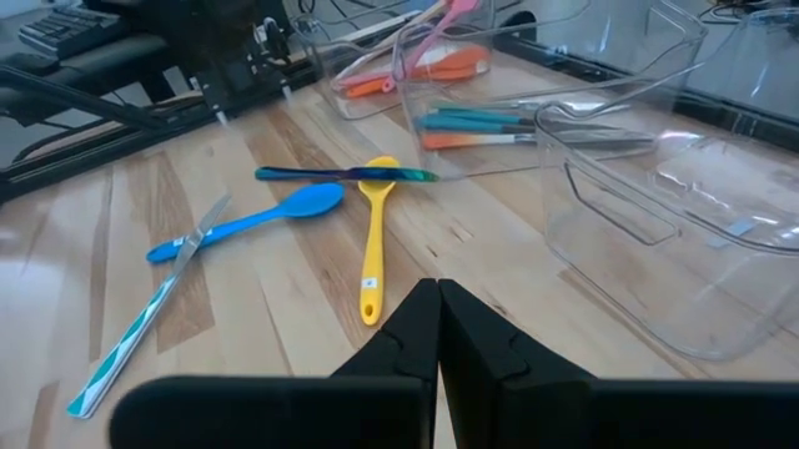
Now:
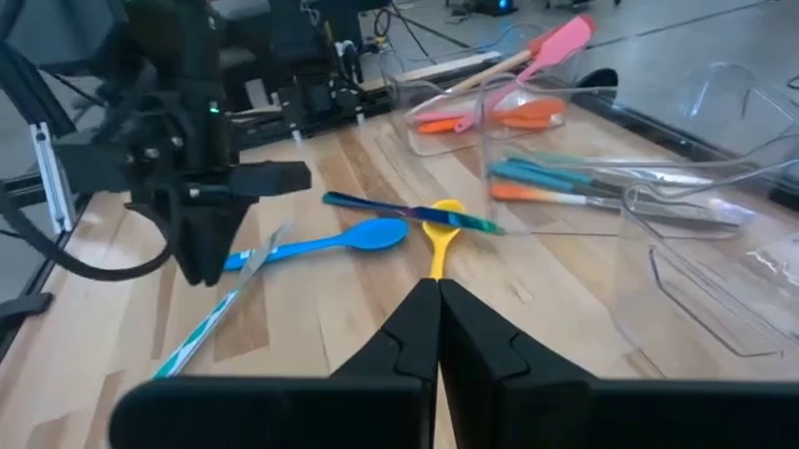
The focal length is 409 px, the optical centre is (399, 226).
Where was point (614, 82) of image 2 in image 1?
[531, 22]
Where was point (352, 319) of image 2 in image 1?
[297, 285]
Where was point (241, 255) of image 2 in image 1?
[174, 243]
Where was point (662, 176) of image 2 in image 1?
[579, 106]
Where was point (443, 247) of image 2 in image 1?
[380, 202]
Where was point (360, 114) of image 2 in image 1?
[285, 87]
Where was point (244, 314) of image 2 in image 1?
[184, 299]
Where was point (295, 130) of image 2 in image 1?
[219, 111]
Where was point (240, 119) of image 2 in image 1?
[161, 108]
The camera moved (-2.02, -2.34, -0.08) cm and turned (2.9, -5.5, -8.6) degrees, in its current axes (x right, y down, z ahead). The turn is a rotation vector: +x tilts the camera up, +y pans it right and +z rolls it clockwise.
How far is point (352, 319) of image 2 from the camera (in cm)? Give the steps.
Match in image 1: (297, 285)
Lens distortion: small
With the camera's turn undone = (297, 285) rotated by (-2.9, 5.5, 8.6) degrees = (328, 292)
Parallax in y = 292 − 319 = -27 px
Pixels from centre = 292 − 226 = 66 px
Depth = (focal length × move down − pixels from centre × move ahead) ÷ parallax = (409 × (-2.34) − 66 × (-0.08)) ÷ (-27) = (-957.06 − (-5.28)) ÷ (-27) = -951.78 ÷ (-27) = 35.3 cm
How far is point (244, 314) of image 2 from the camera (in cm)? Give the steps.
Match in image 1: (184, 299)
Lens distortion: small
With the camera's turn undone = (184, 299) rotated by (-2.9, 5.5, 8.6) degrees = (221, 288)
Parallax in y = 288 − 314 = -26 px
Pixels from centre = 288 − 226 = 62 px
Depth = (focal length × move down − pixels from centre × move ahead) ÷ parallax = (409 × (-2.34) − 62 × (-0.08)) ÷ (-26) = (-957.06 − (-4.96)) ÷ (-26) = -952.1 ÷ (-26) = 36.6 cm
